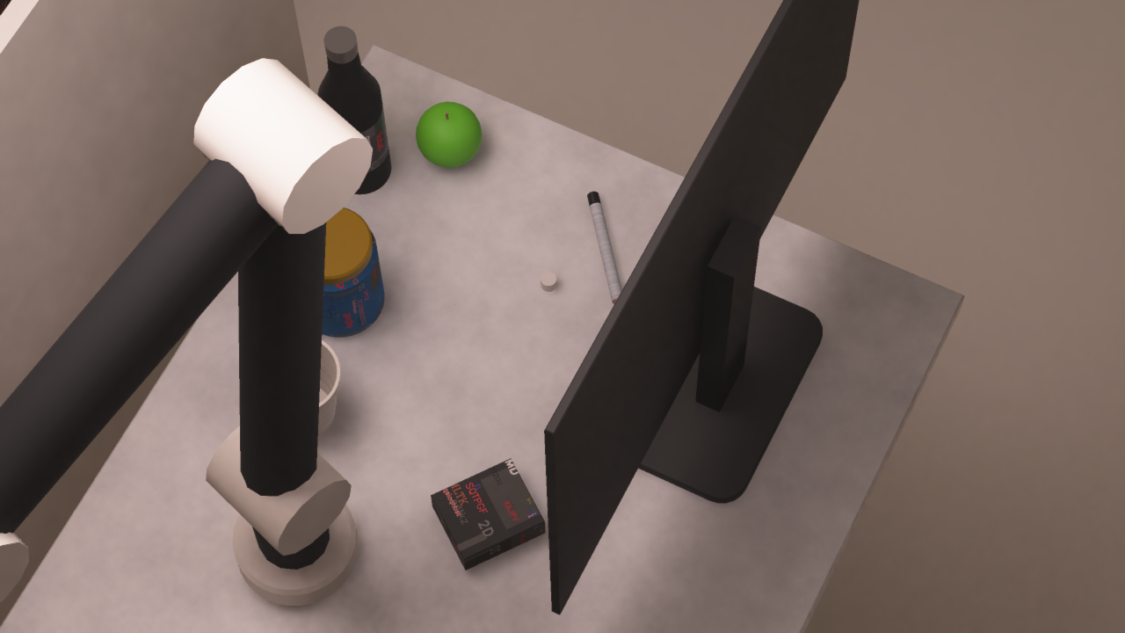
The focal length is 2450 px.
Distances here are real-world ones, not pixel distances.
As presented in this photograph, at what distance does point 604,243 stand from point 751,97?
0.465 meters

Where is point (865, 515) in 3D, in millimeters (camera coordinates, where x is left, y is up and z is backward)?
(-379, -249, -3060)

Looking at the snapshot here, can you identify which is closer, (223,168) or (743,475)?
(223,168)

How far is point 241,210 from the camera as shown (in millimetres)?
1699

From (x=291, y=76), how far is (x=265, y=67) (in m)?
0.020

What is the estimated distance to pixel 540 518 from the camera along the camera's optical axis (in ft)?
7.341

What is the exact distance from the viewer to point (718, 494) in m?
2.266

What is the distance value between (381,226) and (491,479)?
0.307 meters

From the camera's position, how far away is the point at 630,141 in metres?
3.312

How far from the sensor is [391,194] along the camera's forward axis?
2428mm

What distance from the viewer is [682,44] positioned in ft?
11.097

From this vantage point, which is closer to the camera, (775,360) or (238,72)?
(238,72)

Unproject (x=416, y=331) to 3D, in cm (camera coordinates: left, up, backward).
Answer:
(14.1, -1.4, -235.8)

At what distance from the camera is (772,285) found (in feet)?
7.798

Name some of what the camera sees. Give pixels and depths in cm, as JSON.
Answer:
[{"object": "box", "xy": [488, 513], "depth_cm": 224.0}, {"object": "marker", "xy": [605, 245], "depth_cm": 238.5}]

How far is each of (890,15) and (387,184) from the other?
1190mm

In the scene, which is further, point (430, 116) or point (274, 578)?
point (430, 116)

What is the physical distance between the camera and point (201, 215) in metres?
1.703
